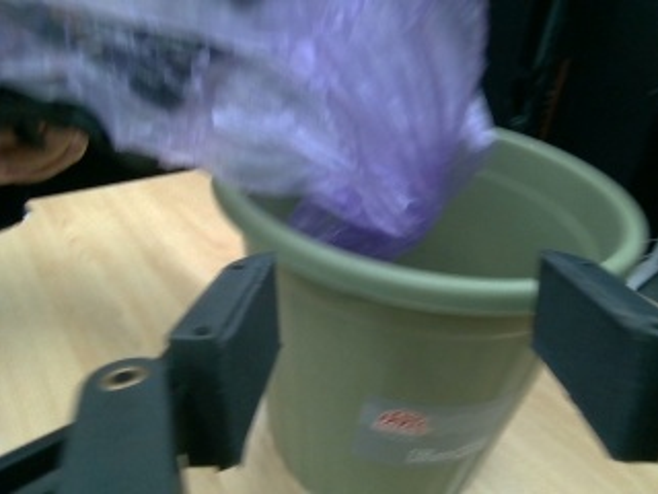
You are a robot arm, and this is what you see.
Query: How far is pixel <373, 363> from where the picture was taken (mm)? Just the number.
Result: 190
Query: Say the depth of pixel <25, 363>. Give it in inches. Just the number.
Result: 14.3
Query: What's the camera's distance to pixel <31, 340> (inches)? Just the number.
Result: 15.1
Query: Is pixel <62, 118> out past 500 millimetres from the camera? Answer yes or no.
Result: No.
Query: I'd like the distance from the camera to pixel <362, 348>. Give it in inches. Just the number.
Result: 7.4
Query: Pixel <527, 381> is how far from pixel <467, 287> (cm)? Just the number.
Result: 9.5
